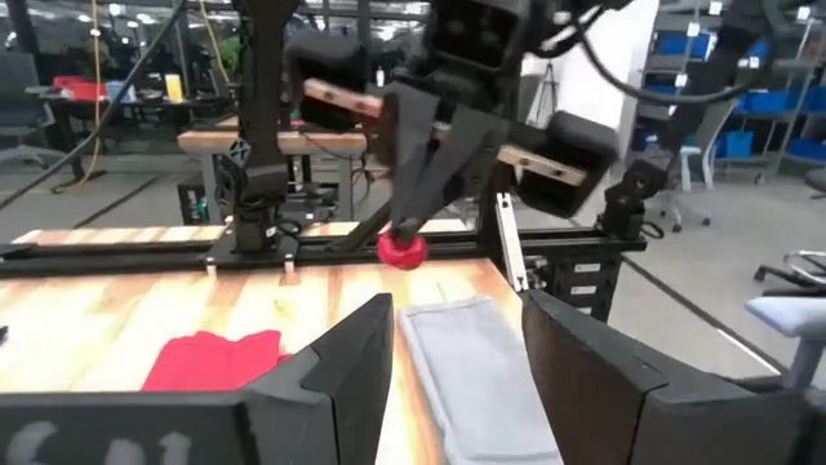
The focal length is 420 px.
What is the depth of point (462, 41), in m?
0.223
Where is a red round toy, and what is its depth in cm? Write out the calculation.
Pixel: (403, 256)
Opposite edges: (378, 248), (426, 254)
Apparent span = sqrt((426 - 378)**2 + (254 - 248)**2) = 48 px
Real span ~ 2.5 cm
Depth = focal length * real span / apparent span = 420 * 2.5 / 48 = 21.9 cm
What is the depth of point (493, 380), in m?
0.390
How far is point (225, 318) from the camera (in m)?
0.493
